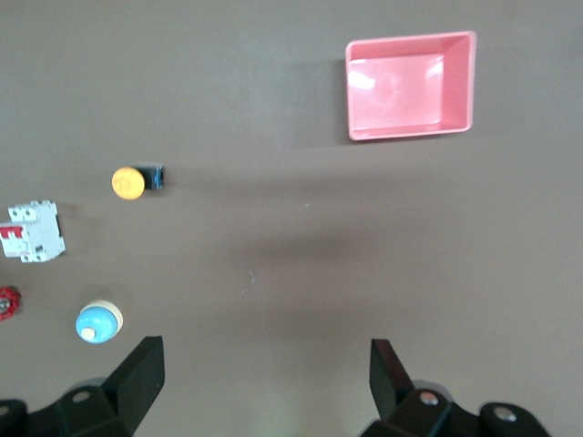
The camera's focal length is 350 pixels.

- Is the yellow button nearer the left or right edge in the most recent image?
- left
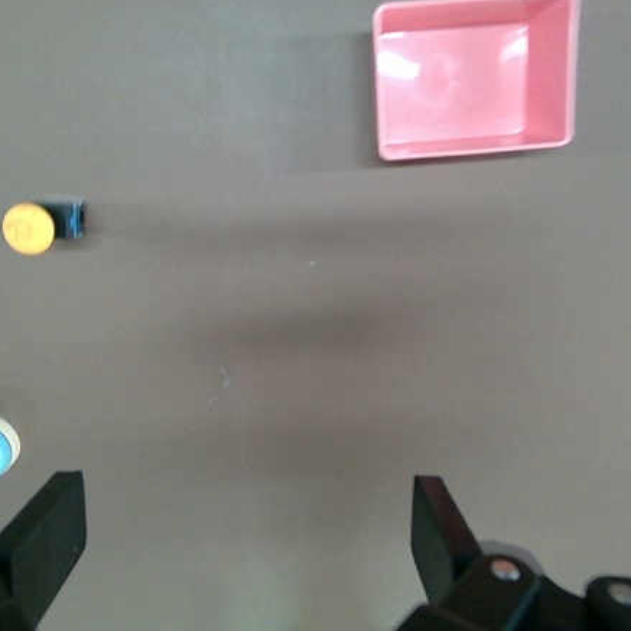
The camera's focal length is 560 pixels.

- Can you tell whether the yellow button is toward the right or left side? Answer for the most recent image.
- left
